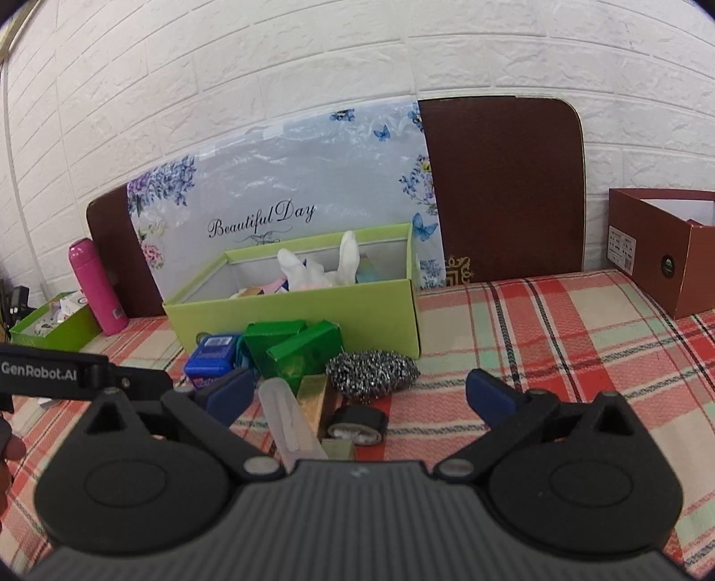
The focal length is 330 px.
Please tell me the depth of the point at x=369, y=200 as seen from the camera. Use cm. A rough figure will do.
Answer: About 41 centimeters.
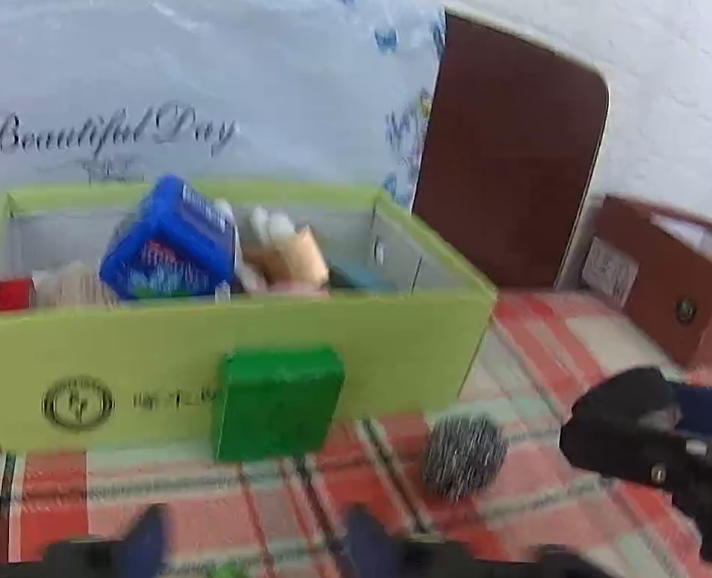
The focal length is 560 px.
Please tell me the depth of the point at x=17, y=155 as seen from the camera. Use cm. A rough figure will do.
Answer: About 31 centimeters.
